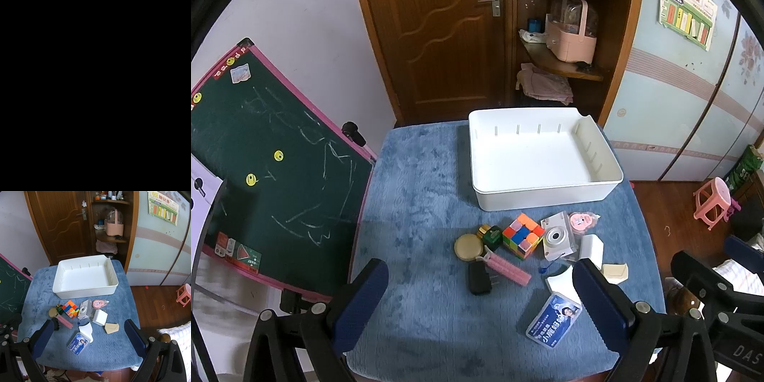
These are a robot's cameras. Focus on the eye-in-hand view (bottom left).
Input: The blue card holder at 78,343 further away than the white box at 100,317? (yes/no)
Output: No.
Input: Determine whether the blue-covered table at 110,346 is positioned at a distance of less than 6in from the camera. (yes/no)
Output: No.
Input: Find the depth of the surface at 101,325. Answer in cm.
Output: The depth is 37cm.
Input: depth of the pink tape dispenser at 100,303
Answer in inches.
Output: Estimated at 16in.
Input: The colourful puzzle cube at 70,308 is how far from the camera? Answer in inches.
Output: It's roughly 15in from the lens.
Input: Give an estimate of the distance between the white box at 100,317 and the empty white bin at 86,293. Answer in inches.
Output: Best guess: 5in.
